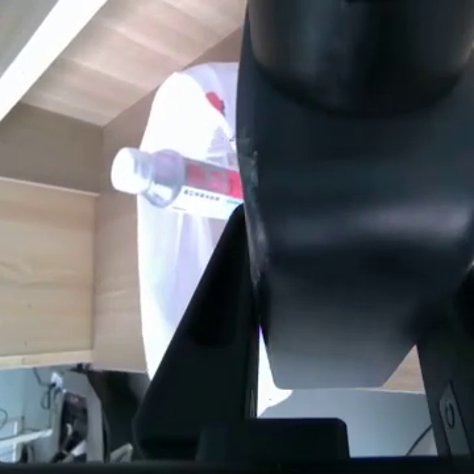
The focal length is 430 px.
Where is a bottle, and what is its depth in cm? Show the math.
Position in the image: (191, 186)
Opposite edges: (169, 209), (185, 157)
Apparent span = sqrt((185 - 169)**2 + (209 - 157)**2) = 54 px
Physical span ~ 5.0 cm
Distance = focal length * physical span / apparent span = 430 * 5.0 / 54 = 39.8 cm
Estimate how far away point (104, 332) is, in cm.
78.3
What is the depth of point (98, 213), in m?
0.848
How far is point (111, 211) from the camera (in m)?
0.823
